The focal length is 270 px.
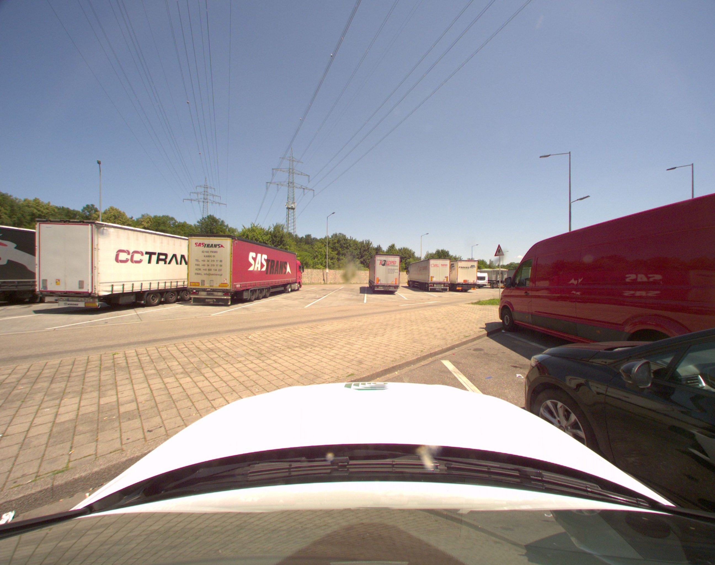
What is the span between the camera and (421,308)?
14.2 metres

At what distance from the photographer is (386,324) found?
8.47 meters

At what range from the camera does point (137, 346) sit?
6.24 m

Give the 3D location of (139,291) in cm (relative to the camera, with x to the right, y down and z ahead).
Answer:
(-1140, 55, 1368)

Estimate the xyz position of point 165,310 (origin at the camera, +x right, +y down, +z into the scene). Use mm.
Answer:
(-9982, 1468, 13588)

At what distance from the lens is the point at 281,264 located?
23.8 m

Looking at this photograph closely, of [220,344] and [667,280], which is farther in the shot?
[220,344]

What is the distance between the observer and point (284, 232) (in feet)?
149

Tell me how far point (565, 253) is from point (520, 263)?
191cm

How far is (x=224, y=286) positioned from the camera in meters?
15.1

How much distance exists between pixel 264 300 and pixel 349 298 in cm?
676

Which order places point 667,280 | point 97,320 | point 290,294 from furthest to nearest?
point 290,294 > point 97,320 > point 667,280

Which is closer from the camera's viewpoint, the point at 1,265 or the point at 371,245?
the point at 1,265

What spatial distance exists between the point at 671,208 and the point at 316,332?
688 cm

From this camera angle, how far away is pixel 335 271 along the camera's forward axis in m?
50.7

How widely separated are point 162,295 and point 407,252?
61.1 metres

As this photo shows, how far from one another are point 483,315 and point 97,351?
11.6 metres

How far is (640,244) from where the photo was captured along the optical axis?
392 centimetres

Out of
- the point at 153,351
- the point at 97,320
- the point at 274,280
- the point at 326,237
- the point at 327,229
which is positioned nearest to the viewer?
the point at 153,351

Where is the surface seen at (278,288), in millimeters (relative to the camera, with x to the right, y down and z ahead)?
(-7244, 639, 23119)

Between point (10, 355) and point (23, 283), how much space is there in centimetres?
1357

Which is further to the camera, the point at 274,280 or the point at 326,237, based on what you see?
the point at 326,237

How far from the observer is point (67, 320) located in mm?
10325
